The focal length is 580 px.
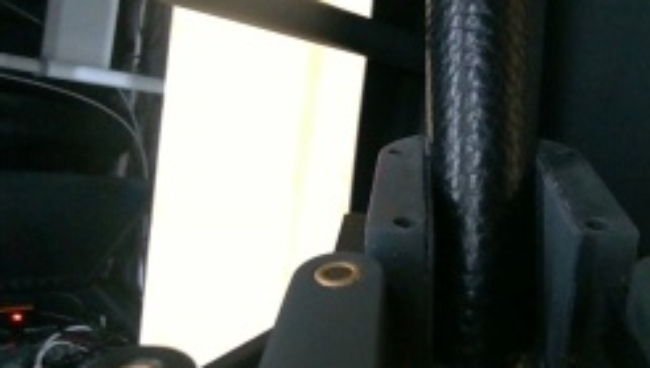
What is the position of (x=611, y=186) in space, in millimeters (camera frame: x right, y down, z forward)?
(84, 1, 157)

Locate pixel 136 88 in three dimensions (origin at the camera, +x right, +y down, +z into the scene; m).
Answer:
(-0.479, -0.249, 1.571)

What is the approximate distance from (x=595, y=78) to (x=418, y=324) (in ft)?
0.381

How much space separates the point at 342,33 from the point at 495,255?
9.6 cm

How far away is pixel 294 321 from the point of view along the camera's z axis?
0.066 m

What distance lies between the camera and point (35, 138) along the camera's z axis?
164.2 centimetres

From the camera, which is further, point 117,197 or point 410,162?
point 117,197

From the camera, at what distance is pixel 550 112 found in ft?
0.561

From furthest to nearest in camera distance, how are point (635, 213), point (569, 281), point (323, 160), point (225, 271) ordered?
point (225, 271), point (323, 160), point (635, 213), point (569, 281)

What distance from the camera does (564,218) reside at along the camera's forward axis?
7.7cm

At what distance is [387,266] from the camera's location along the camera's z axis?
3.11 inches

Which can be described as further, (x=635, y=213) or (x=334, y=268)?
(x=635, y=213)

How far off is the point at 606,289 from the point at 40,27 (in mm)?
1688

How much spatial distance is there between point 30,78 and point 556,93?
1.628 metres

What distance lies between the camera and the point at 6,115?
62.33 inches

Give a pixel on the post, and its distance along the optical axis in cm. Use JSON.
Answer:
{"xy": [482, 35], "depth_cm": 9.1}

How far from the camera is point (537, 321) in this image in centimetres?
8.8

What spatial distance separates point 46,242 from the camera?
1.686 m
